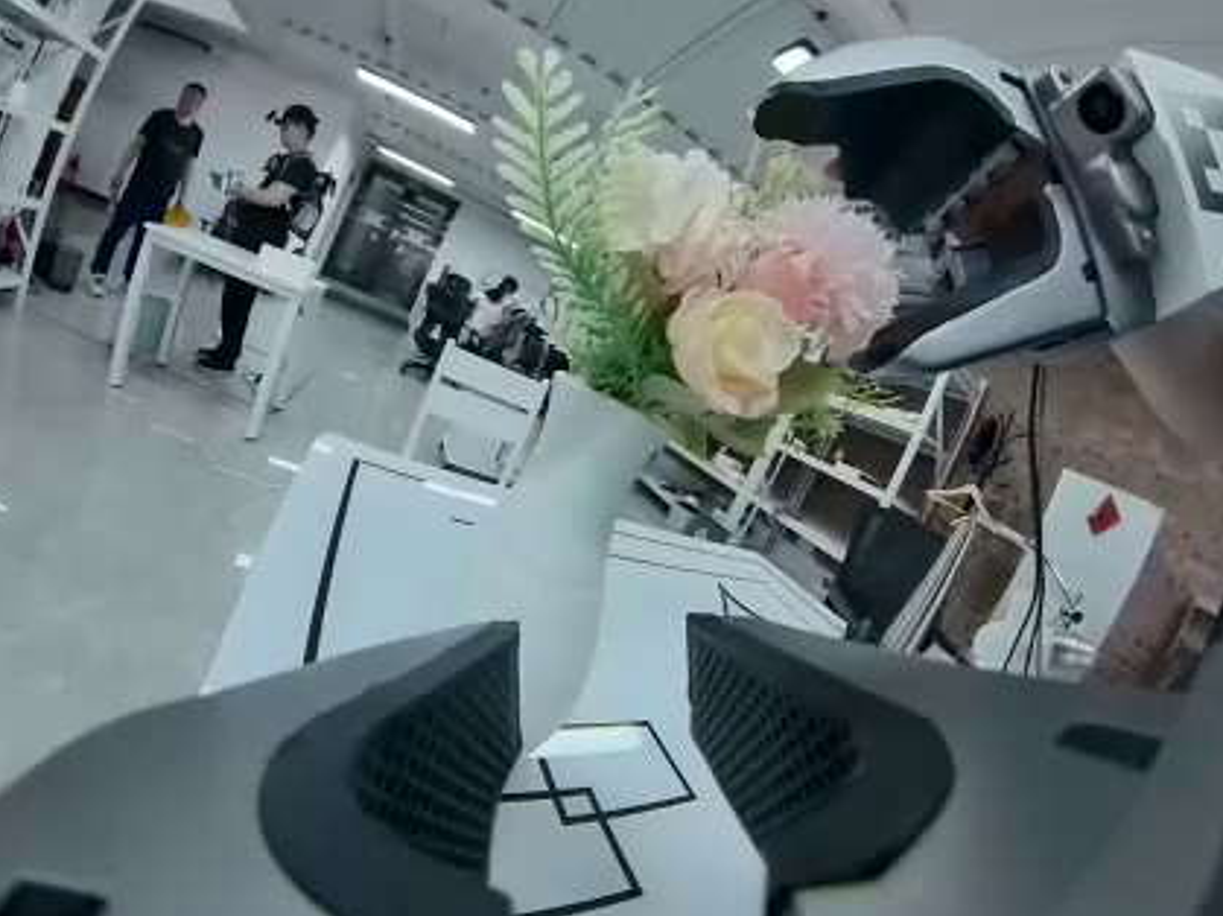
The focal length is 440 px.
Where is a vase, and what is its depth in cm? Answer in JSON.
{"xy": [547, 532], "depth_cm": 18.8}
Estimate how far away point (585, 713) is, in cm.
26.7
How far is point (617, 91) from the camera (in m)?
2.847
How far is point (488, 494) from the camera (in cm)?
55.6
